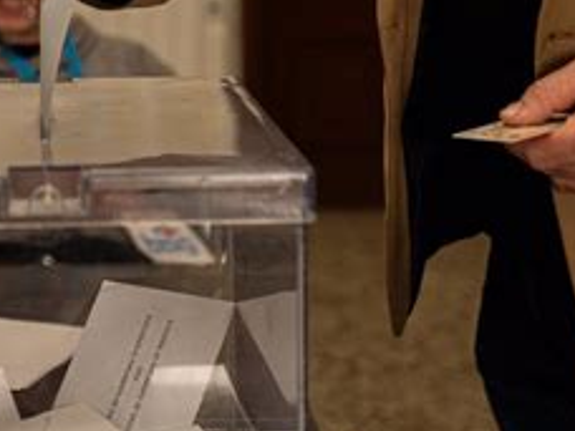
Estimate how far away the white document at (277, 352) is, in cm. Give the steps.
Edge pixels: (267, 294), (293, 404)
Physical size ≈ 6.9 cm
Apparent size = √((293 - 267)² + (404 - 294)²) = 113 px
Focal length ≈ 1550 px
Distance = focal length · physical size / apparent size = 1550 · 6.9 / 113 = 94.6 cm
